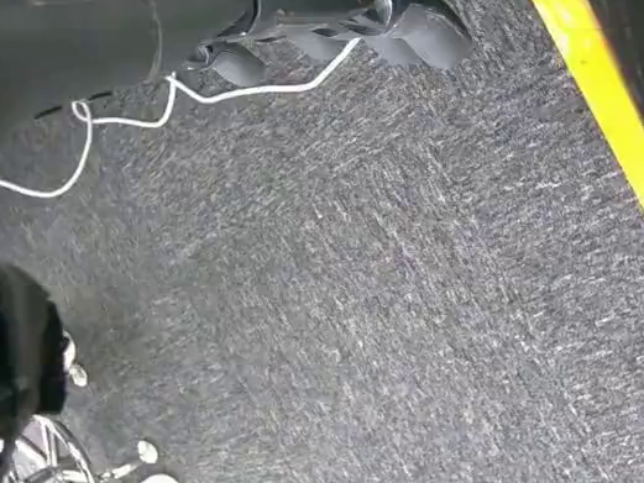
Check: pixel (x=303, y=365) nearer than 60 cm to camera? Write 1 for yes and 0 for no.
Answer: 0
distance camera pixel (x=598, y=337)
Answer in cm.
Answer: 57.8 cm
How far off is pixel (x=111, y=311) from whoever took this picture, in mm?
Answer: 975 mm
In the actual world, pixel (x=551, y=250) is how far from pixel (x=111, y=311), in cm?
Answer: 75.8 cm
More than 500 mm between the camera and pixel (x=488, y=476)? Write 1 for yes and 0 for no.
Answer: 1
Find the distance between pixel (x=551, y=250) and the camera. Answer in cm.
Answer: 58.2 cm
